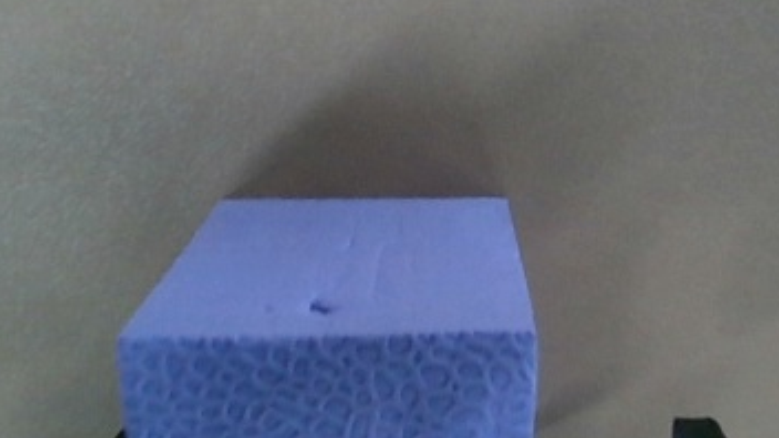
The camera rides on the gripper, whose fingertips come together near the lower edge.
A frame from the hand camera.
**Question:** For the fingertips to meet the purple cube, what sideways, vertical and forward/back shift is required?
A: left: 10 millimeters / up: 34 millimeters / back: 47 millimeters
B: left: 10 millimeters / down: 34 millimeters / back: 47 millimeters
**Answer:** A: left: 10 millimeters / up: 34 millimeters / back: 47 millimeters

